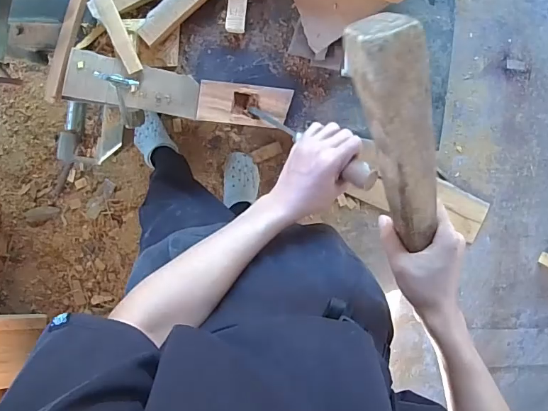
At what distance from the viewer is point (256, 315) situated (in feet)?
1.477

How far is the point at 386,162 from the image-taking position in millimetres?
385

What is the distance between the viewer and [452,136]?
1491mm

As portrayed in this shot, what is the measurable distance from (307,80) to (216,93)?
157 millimetres

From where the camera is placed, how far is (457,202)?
4.969 ft

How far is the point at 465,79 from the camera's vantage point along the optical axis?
146.1 cm

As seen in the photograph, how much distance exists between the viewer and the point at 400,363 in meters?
1.694

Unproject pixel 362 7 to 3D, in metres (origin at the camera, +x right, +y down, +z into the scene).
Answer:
(0.142, -0.316, 0.639)

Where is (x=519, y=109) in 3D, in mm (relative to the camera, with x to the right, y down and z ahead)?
(974, -368, 1505)

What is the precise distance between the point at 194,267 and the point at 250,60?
39.4 cm

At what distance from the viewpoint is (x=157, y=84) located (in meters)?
0.674

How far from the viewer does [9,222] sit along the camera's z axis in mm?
1380

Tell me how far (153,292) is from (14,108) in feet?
4.195

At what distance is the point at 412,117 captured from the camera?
13.45 inches

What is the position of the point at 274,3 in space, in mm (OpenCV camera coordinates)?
(0, -343, 688)
